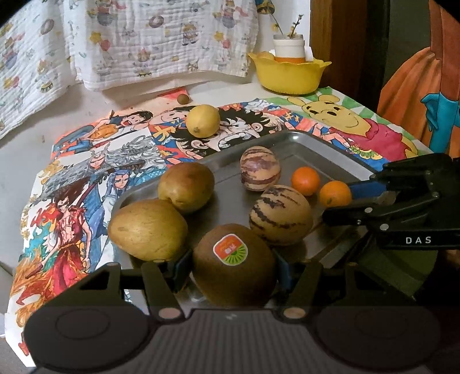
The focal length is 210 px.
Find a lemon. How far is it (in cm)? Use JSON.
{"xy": [202, 120], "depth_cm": 31.3}
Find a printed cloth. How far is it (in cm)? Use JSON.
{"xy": [160, 37], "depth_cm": 36.9}
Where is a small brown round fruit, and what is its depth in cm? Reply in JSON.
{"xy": [183, 98], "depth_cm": 46.7}
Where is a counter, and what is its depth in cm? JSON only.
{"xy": [86, 114], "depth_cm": 41.5}
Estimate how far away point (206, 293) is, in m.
0.127
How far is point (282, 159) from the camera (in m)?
0.290
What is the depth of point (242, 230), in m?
0.138
